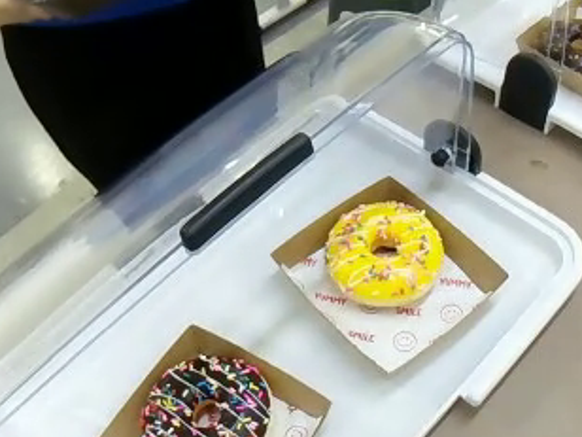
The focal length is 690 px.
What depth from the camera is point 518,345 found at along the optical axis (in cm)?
47.5

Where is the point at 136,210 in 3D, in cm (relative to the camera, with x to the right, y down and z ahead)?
(-8.8, -0.5, 38.7)

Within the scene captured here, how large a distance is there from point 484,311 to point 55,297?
32.5 cm

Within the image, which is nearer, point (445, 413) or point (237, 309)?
point (445, 413)

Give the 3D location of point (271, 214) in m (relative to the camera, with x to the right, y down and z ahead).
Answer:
(-0.018, -0.004, 0.606)

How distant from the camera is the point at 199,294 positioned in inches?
22.14

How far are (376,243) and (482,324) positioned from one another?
4.18 inches

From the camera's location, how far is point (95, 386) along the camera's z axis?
0.518 meters

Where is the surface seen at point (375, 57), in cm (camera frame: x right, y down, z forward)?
(5.5, -10.9, 45.3)

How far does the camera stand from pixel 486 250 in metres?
0.555

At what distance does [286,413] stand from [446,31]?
0.295 meters

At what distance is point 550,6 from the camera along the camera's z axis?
1.907 feet

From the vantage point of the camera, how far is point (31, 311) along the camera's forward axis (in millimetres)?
362

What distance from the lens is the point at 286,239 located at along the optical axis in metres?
0.585

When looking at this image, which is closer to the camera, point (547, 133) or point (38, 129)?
point (547, 133)

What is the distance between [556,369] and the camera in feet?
1.602

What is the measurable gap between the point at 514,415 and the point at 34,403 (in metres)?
0.377

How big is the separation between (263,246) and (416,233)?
0.435ft

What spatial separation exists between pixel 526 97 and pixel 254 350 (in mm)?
355

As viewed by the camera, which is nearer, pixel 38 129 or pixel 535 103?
pixel 535 103

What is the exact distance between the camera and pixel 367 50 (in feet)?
1.500

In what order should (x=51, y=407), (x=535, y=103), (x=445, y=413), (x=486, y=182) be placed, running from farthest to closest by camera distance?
(x=535, y=103)
(x=486, y=182)
(x=51, y=407)
(x=445, y=413)

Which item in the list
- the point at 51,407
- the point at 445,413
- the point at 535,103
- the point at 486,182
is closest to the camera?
the point at 445,413
